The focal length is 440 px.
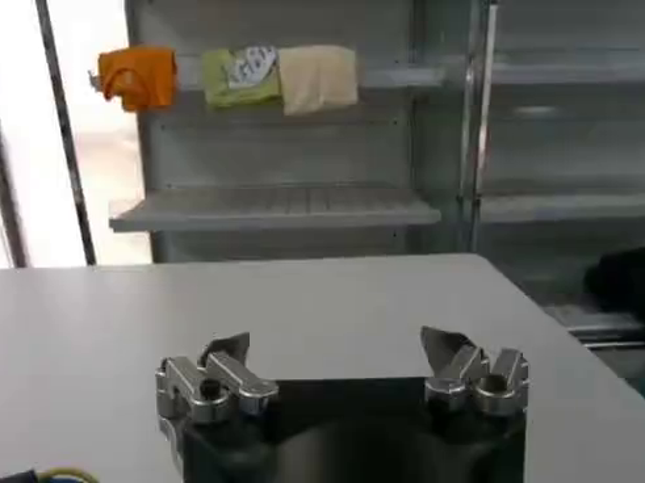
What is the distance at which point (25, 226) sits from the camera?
182.6cm

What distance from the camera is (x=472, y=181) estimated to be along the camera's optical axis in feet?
3.497

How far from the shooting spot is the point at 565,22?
1.437m

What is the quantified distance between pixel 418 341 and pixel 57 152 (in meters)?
1.786

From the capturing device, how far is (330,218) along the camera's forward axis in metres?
1.189

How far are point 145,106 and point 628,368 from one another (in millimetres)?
1491

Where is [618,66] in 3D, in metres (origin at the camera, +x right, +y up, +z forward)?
(0.769, 0.455, 1.118)

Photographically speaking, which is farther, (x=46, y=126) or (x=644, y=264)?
(x=46, y=126)

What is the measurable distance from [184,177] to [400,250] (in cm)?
80.4

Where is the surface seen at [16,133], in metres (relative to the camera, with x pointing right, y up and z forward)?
(-1.204, 0.426, 1.719)

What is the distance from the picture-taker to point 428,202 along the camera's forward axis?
1.314m

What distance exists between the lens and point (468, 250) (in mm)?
1120

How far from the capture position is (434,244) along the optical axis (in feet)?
4.327

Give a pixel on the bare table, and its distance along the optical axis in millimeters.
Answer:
(61, 341), 453 millimeters

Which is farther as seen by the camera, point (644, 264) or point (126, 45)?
point (126, 45)

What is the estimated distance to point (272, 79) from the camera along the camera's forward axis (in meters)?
1.086

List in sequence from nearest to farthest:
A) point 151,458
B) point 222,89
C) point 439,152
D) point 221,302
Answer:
point 151,458
point 221,302
point 222,89
point 439,152

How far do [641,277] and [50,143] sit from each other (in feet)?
6.996
